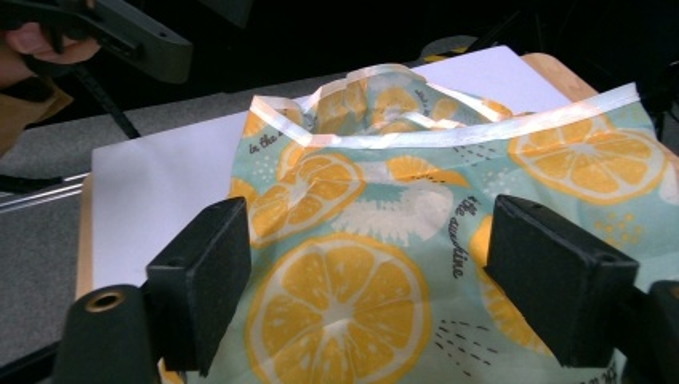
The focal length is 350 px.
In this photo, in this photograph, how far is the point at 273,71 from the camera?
3.968 ft

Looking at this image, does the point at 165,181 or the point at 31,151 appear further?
the point at 31,151

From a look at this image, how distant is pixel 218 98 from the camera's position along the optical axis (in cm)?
126.2

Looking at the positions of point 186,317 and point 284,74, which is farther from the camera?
point 284,74

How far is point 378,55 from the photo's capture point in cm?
131.5

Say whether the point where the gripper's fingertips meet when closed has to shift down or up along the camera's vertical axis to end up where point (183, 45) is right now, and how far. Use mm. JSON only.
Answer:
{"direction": "up", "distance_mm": 73}

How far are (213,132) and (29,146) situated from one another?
132.2 centimetres

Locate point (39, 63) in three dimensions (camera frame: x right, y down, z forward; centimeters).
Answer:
(-19.1, -8.2, 22.1)

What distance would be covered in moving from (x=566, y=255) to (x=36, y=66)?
0.301 meters

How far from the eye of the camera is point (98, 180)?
0.325 meters

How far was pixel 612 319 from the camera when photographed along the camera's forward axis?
6.8 cm

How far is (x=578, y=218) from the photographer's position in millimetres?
165

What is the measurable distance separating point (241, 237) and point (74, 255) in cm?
120.1

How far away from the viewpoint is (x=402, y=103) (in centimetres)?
26.4

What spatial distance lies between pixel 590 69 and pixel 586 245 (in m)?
1.645

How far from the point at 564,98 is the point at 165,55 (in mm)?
415

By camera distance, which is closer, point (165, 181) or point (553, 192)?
point (553, 192)

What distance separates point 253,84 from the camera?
1.233 meters

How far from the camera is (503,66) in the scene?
42.7 cm

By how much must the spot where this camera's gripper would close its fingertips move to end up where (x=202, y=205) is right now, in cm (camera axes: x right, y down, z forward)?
(-13.0, 0.6, 19.8)

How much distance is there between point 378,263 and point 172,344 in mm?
80

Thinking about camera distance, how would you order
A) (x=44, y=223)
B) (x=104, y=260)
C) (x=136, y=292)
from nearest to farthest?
(x=136, y=292), (x=104, y=260), (x=44, y=223)

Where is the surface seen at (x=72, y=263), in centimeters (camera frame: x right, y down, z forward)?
(-77.0, 20.7, 99.9)

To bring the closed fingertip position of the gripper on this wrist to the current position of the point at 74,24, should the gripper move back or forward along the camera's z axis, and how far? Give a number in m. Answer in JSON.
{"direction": "forward", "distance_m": 0.037}

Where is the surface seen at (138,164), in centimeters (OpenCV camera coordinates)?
(-19.4, -2.7, 33.5)

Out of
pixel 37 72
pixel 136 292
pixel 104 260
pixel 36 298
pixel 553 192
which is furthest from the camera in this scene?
pixel 36 298

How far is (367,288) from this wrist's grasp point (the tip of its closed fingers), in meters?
0.032
